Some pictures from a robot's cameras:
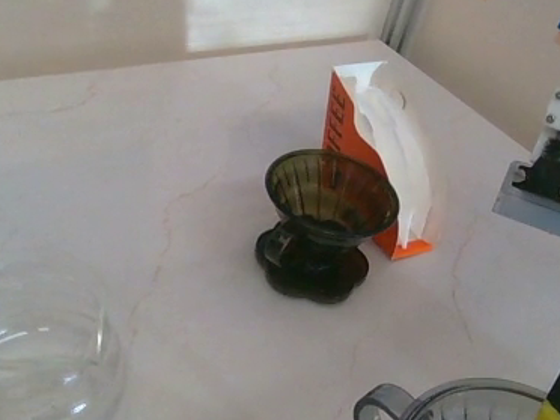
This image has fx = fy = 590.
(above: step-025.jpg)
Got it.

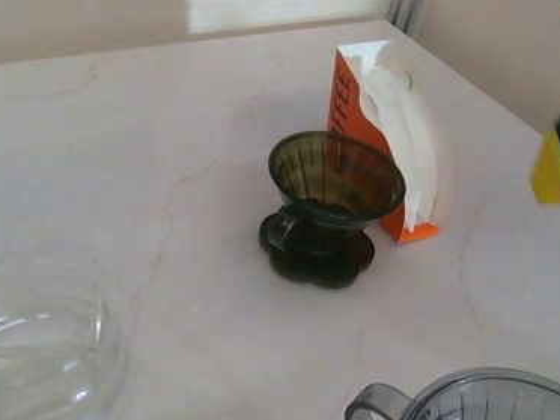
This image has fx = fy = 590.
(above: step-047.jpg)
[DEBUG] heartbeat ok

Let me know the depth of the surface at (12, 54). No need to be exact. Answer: 641 millimeters
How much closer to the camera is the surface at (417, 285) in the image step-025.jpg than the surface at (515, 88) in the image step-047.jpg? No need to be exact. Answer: 292 millimeters
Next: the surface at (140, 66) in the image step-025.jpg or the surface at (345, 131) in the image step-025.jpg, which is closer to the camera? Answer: the surface at (345, 131) in the image step-025.jpg
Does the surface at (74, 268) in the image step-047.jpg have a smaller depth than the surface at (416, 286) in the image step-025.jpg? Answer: yes
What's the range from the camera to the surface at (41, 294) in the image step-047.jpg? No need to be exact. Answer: 417 millimeters
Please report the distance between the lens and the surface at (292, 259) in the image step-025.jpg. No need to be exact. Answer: 461 millimeters
